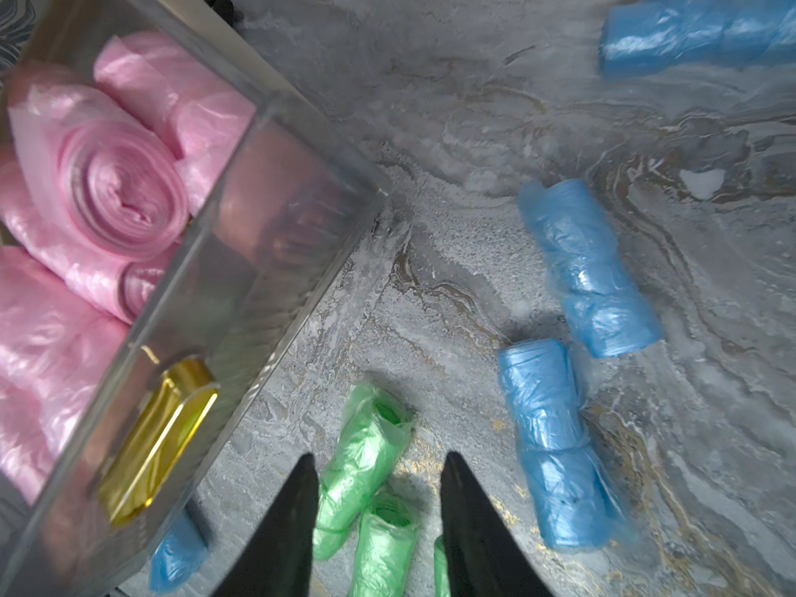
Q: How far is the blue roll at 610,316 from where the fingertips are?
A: I'd put it at 16.6 centimeters.
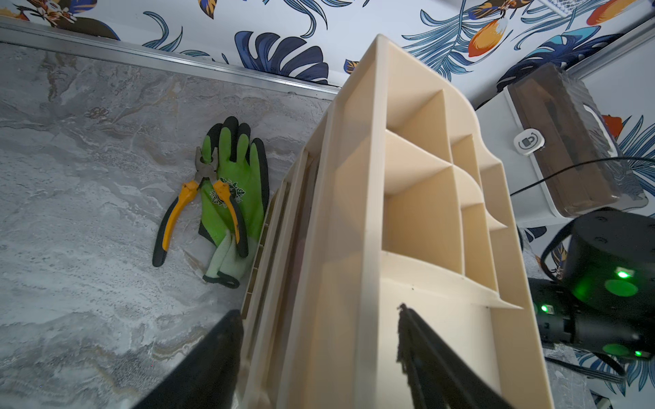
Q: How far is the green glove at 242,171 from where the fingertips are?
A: I'd put it at 29.4 centimeters.
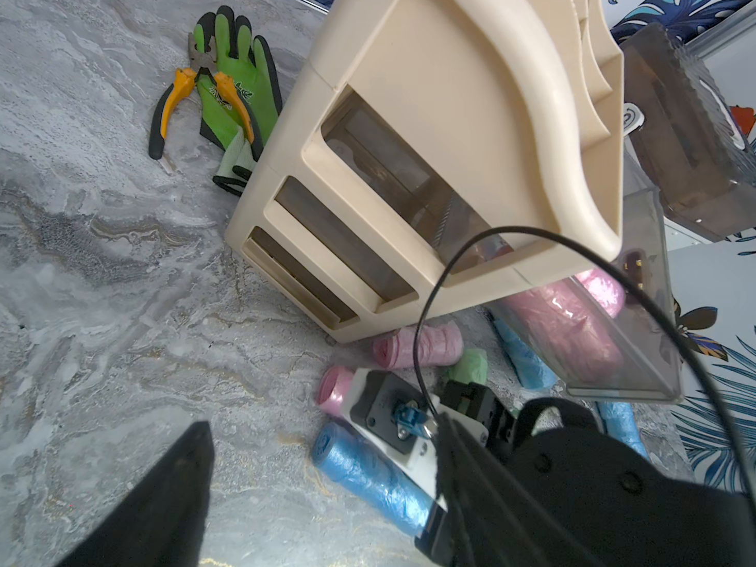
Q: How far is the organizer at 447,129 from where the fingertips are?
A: I'd put it at 12.4 centimeters.
